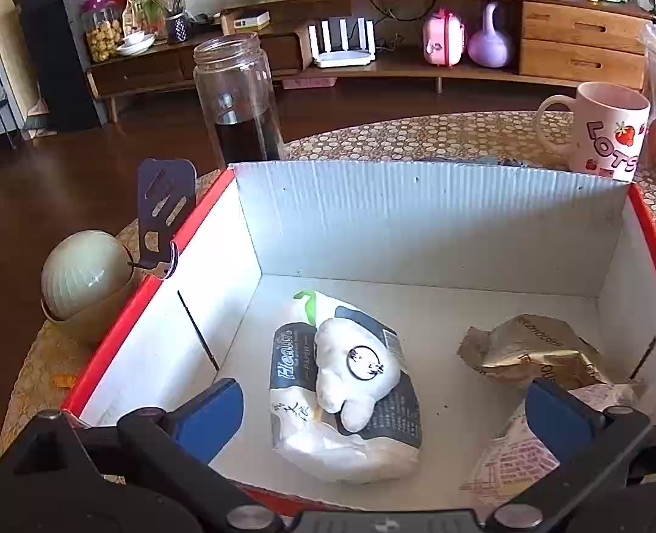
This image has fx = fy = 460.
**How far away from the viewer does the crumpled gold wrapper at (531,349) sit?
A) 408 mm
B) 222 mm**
B)

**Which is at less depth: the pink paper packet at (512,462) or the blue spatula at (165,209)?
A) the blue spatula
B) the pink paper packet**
B)

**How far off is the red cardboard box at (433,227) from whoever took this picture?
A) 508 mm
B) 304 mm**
B)

